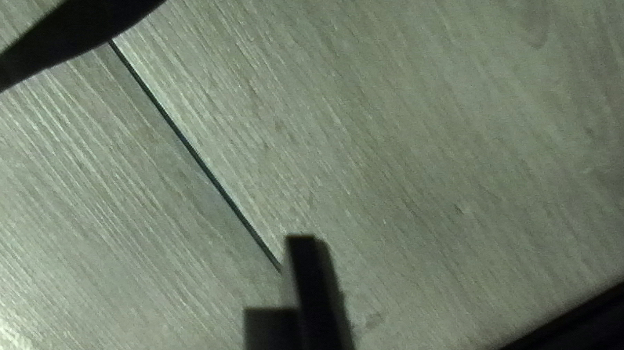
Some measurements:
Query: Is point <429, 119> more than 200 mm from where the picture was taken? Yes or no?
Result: yes
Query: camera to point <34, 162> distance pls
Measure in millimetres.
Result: Somewhere near 342 mm.
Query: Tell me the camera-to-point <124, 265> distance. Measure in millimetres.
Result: 363 mm or so.
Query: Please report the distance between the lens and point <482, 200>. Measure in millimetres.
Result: Maybe 371 mm.
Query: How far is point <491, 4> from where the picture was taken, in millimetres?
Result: I'd say 343 mm.
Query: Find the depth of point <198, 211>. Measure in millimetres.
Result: Point <198, 211> sits about 358 mm away.
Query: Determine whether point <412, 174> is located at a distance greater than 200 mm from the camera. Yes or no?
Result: yes
